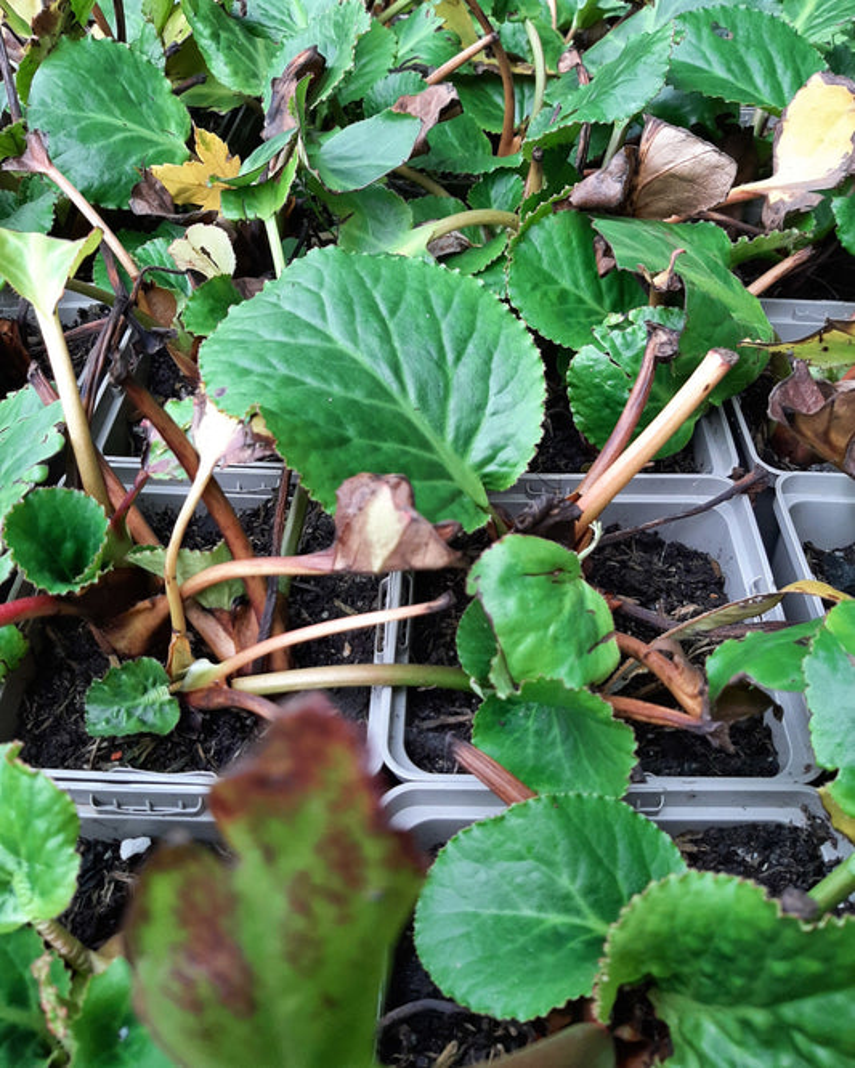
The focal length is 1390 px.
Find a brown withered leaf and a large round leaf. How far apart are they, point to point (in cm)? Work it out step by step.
Brown withered leaf: at (387, 528), depth ≈ 30.7 cm
Large round leaf: at (385, 379), depth ≈ 36.7 cm
Difference in the image plane ≈ 4.0 cm
Depth difference = 36.7 - 30.7 = 6.0 cm
Total distance = sqrt(difference in the image plane^2 + depth difference^2) = sqrt(4.0^2 + 6.0^2) = 7.2 cm
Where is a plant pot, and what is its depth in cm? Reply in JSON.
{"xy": [695, 533], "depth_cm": 45.4}
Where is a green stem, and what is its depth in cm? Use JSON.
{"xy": [356, 677], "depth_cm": 36.6}
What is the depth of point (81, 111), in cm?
47.0
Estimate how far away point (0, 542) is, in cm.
37.1
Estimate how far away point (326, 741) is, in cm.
20.1
